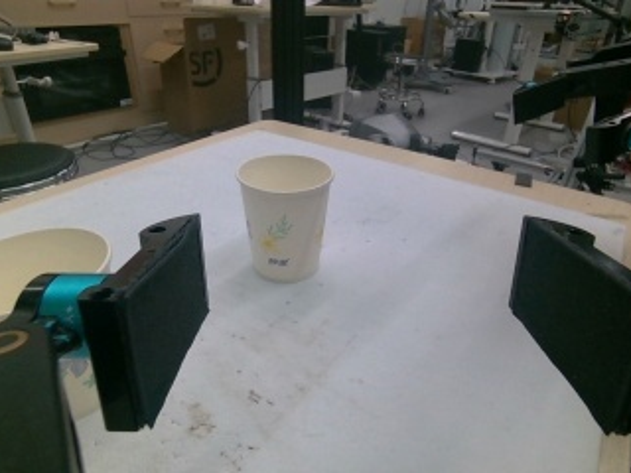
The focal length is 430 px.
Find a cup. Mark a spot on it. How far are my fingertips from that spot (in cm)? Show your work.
Where the fingertips would meet: at (358, 264), depth: about 11.4 cm
Cup: at (282, 247), depth: about 30.8 cm
Ahead = object depth - fingertip depth = 30.8 - 11.4 = 19.4 cm
Right of the fingertips: about -3.7 cm
Down from the fingertips: about 0.1 cm
Distance = sqrt(ahead^2 + right^2 + down^2) = sqrt(19.4^2 + (-3.7)^2 + 0.1^2) = 19.7 cm
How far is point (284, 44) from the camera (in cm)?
135.0
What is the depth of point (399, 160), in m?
0.60
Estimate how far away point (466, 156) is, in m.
2.41
